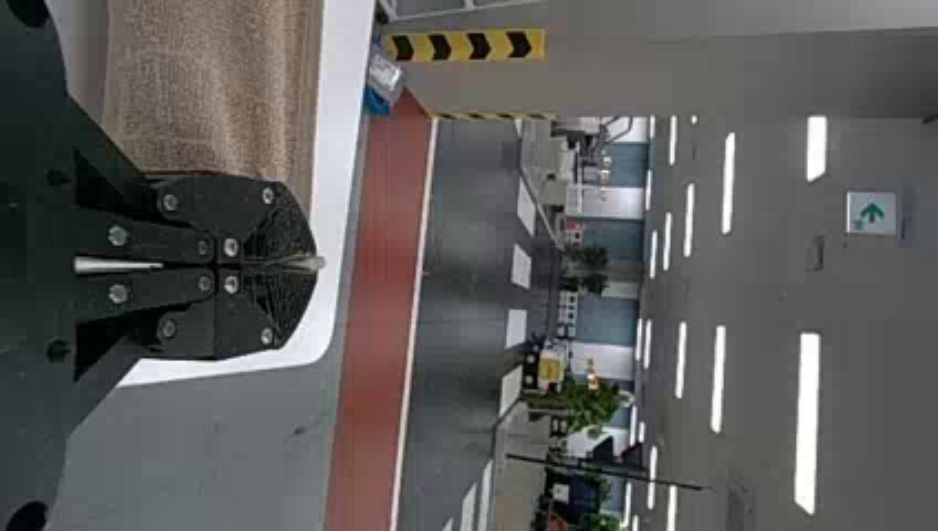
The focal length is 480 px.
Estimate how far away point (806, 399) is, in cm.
342.7
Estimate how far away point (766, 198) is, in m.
4.676
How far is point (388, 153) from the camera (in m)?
2.565
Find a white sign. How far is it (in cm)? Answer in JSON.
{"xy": [870, 204], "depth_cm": 255.1}
